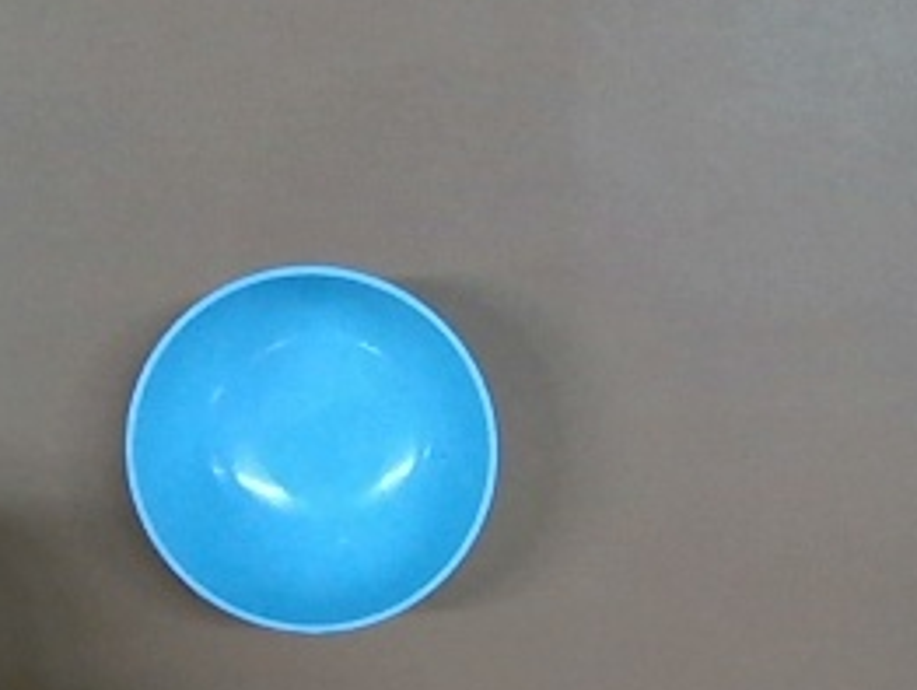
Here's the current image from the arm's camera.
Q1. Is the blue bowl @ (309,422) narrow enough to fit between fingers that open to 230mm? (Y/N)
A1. Y

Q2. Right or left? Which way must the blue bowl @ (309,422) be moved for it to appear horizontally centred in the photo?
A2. Right

